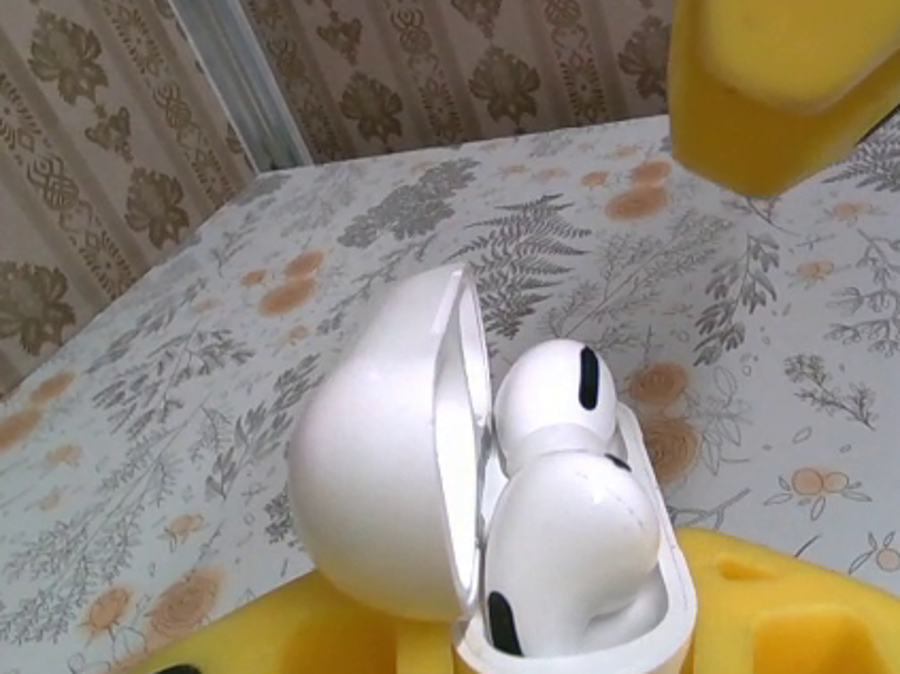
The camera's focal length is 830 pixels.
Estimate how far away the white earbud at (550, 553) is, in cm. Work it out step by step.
Physical size ≈ 1.4 cm
Endpoints: (487, 552), (657, 556)
Size in pixels = sqrt((657 - 487)^2 + (556 - 552)^2) = 170 px
Distance = focal length * physical size / size in pixels = 830 * 1.4 / 170 = 6.8 cm
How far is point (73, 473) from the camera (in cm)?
44.5
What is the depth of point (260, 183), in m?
0.757
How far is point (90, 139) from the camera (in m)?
0.659
